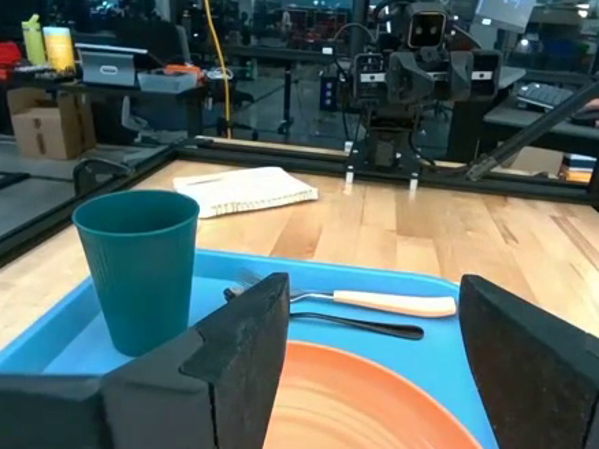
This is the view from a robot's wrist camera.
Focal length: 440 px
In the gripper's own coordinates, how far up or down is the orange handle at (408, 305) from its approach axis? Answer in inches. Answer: down: 6.4in
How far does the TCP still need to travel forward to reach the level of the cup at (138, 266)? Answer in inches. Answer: 6.6in
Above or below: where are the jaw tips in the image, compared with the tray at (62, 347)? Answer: above
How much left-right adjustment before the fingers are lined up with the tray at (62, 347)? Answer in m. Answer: left: 0.209m
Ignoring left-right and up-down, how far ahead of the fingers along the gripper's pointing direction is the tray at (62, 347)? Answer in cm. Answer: 17.3cm
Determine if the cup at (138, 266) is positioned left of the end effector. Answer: yes
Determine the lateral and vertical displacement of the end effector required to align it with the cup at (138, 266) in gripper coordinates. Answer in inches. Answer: left: 5.5in, down: 3.0in
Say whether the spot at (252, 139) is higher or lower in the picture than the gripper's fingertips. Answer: higher
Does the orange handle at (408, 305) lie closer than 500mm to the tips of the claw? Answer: yes
